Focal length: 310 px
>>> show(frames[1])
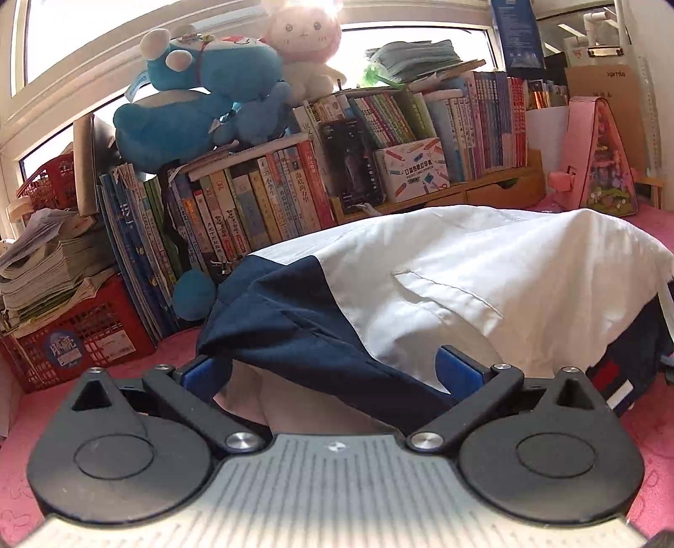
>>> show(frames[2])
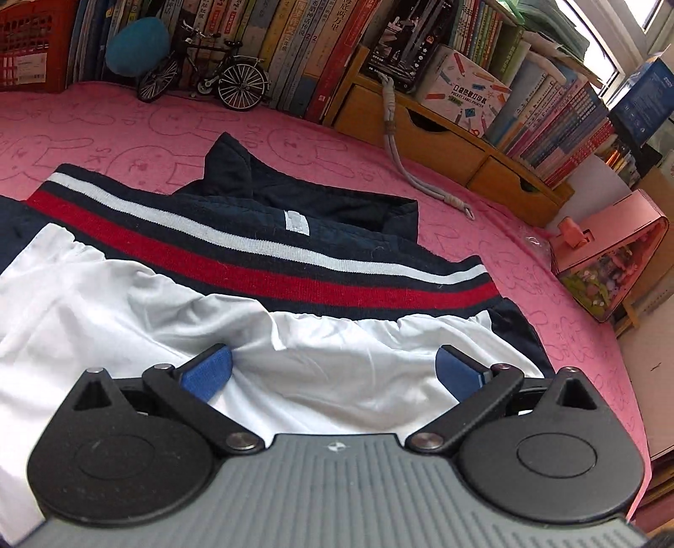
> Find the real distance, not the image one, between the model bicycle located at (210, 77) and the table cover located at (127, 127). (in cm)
roughly 12.8 cm
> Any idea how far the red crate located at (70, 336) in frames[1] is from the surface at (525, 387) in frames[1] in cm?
roughly 58.6 cm
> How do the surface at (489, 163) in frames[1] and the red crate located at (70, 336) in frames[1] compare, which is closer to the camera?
the red crate located at (70, 336) in frames[1]
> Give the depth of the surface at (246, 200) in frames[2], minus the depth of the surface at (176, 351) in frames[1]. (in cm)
-25.8 cm
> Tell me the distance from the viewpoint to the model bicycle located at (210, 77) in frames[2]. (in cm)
roughly 30.5 cm
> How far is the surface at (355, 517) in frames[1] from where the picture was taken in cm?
roughly 3.9 cm
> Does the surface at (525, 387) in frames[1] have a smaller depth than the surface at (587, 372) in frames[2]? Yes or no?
yes
